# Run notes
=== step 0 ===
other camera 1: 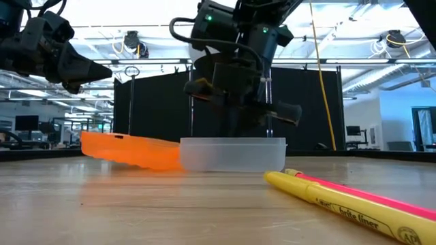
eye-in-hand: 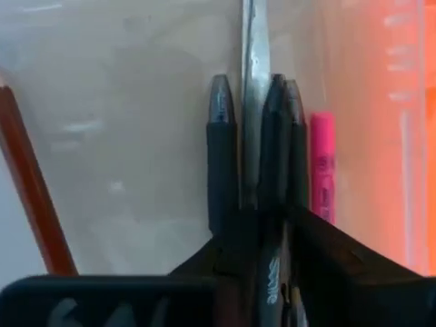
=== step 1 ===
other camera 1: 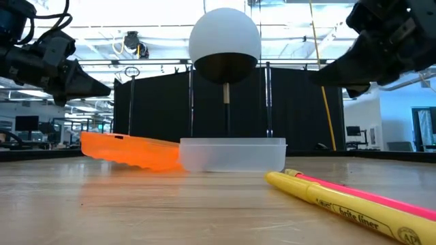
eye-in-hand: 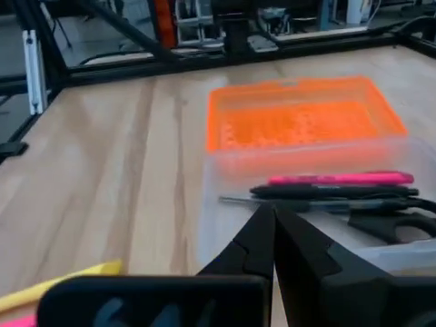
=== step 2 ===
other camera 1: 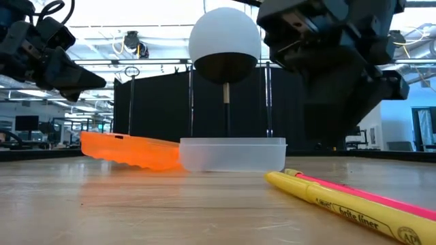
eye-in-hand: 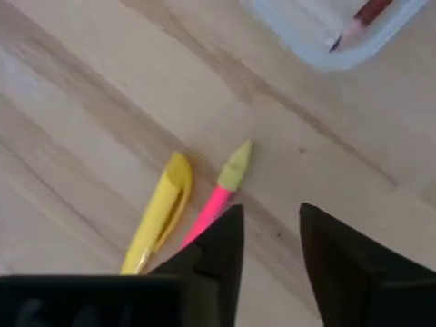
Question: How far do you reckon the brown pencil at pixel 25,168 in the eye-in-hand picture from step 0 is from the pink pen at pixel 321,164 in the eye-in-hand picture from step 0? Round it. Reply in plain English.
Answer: The vector from the brown pencil at pixel 25,168 in the eye-in-hand picture from step 0 to the pink pen at pixel 321,164 in the eye-in-hand picture from step 0 has a length of 9 centimeters.

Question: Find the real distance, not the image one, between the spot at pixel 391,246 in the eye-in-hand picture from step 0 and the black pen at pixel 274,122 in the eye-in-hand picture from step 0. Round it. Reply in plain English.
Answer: The real-world distance between the spot at pixel 391,246 in the eye-in-hand picture from step 0 and the black pen at pixel 274,122 in the eye-in-hand picture from step 0 is approximately 9 centimeters.

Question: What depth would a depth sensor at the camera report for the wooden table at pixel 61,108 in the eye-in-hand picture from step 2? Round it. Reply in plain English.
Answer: The distance between the lens and the wooden table at pixel 61,108 in the eye-in-hand picture from step 2 is 17 centimeters.

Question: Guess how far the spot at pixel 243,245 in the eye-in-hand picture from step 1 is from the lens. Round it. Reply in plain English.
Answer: From the lens, the spot at pixel 243,245 in the eye-in-hand picture from step 1 is about 7 centimeters away.

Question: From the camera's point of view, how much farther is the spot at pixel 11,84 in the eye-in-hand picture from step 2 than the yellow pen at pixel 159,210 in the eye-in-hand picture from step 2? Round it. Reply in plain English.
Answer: With the yellow pen at pixel 159,210 in the eye-in-hand picture from step 2 set to zero depth, the spot at pixel 11,84 in the eye-in-hand picture from step 2 sits at 3 centimeters.

